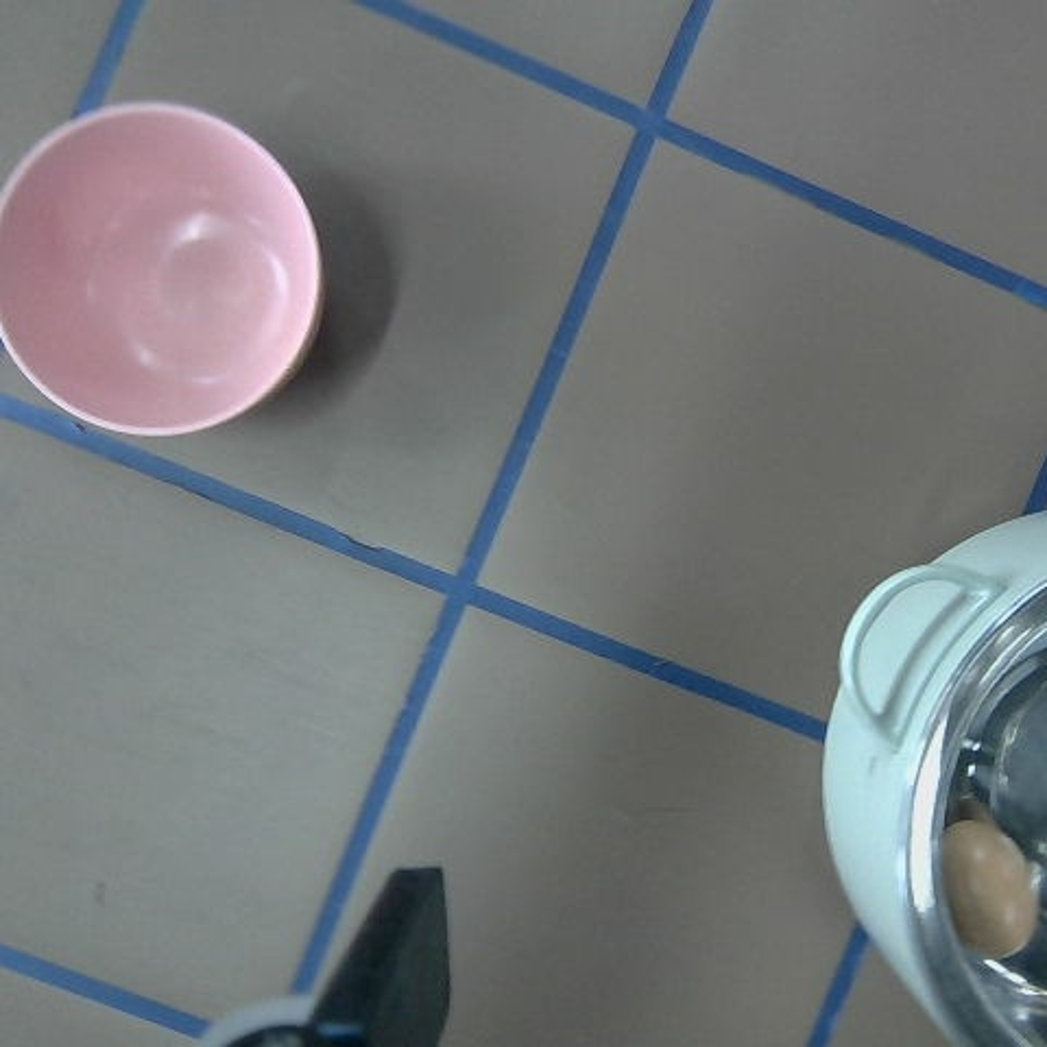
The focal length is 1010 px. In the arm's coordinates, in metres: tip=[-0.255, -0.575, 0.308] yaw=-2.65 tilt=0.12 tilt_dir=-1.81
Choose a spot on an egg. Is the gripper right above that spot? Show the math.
Egg: at (991, 888)
Where the gripper would land: (641, 636)
Offset right in the picture ≈ 0.142 m
Offset up in the picture ≈ -0.099 m
Picture right, in the arm's axes = (cos(yaw), sin(yaw)) = (cos(-2.65), sin(-2.65)) = (-0.882, -0.472)
Picture up, in the arm's axes = (-sin(yaw), cos(yaw)) = (0.472, -0.882)
Move = offset right · picture right + offset up · picture up = 0.142 · (-0.882, -0.472) + (-0.099) · (0.472, -0.882) = (-0.172, 0.020) m
Target = tip + move = (-0.255, -0.575) + (-0.172, 0.020) = (-0.427, -0.555) m
Distance to move = √((-0.172)² + 0.020²) = 0.173 m
Lined up (within 0.02 m)? 0.173 ≥ 0.02, so no
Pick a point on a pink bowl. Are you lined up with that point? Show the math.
Pink bowl: at (151, 249)
Where the gripper would land: (641, 636)
Offset right in the picture ≈ -0.223 m
Offset up in the picture ≈ 0.182 m
Picture right, in the arm's axes = (cos(yaw), sin(yaw)) = (cos(-2.65), sin(-2.65)) = (-0.882, -0.472)
Picture up, in the arm's axes = (-sin(yaw), cos(yaw)) = (0.472, -0.882)
Move = offset right · picture right + offset up · picture up = -0.223 · (-0.882, -0.472) + 0.182 · (0.472, -0.882) = (0.283, -0.055) m
Target = tip + move = (-0.255, -0.575) + (0.283, -0.055) = (0.028, -0.630) m
Distance to move = √(0.283² + (-0.055)²) = 0.288 m
Lined up (within 0.02 m)? 0.288 ≥ 0.02, so no
